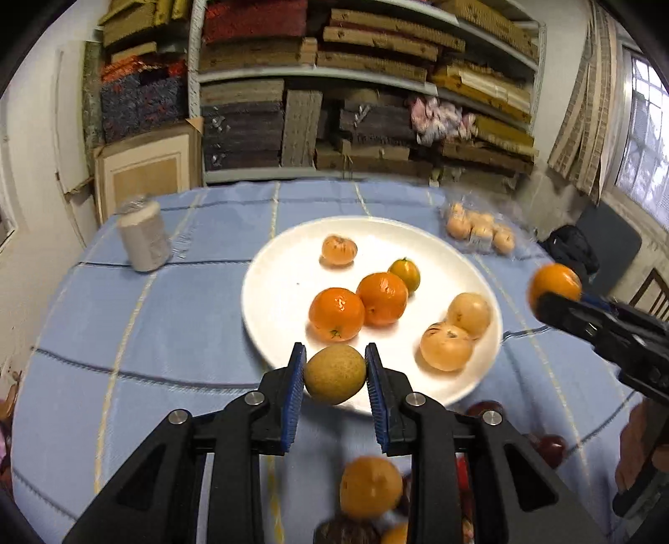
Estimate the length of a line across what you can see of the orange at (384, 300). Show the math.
True size ≈ 4.8 cm
Edge pixels: (377, 272), (391, 323)
Size in pixels = sqrt((391 - 377)^2 + (323 - 272)^2) = 53 px
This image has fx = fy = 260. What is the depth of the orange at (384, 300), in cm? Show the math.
Depth = focal length * true size / size in pixels = 260 * 4.8 / 53 = 23.5 cm
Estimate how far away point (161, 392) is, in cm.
16.9
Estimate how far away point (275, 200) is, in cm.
42.8
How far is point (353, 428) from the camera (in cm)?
17.4
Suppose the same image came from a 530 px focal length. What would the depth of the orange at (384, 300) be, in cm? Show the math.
Depth = focal length * true size / size in pixels = 530 * 4.8 / 53 = 48.0 cm
